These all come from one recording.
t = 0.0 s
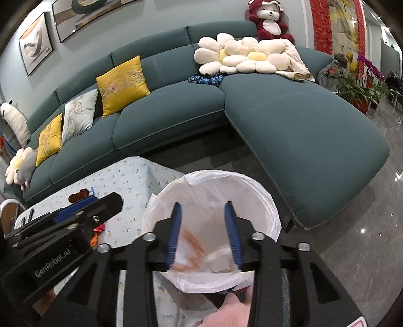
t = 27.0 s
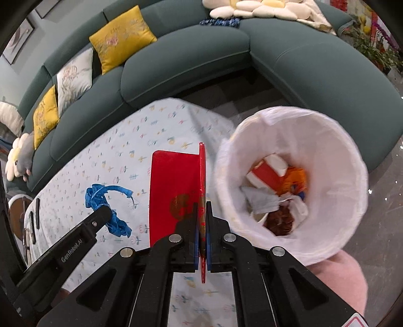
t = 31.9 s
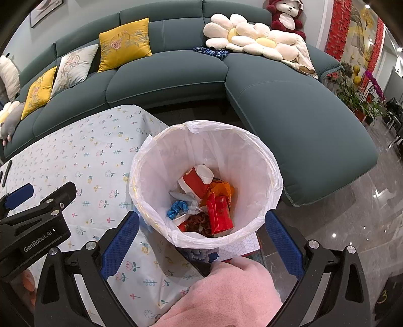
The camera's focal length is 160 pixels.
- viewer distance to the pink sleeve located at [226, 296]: 14 cm.
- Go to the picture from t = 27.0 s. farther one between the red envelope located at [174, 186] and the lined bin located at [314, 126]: The lined bin.
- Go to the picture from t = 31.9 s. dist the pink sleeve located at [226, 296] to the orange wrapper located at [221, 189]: 27 cm.
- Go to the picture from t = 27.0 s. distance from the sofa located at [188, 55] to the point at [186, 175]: 70 cm.
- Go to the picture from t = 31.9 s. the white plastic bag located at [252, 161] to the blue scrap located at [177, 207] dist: 22 cm.
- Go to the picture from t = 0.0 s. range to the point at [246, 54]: 97 cm.
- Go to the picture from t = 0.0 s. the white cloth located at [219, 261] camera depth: 36 cm.
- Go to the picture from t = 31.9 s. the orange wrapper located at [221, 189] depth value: 39 cm.
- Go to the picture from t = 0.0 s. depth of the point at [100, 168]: 85 cm.
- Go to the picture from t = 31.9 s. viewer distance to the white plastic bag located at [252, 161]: 31 cm.
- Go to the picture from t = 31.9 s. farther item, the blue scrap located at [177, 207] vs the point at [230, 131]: The blue scrap located at [177, 207].
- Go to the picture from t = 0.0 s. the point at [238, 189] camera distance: 34 cm.
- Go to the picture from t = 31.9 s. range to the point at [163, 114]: 106 cm.
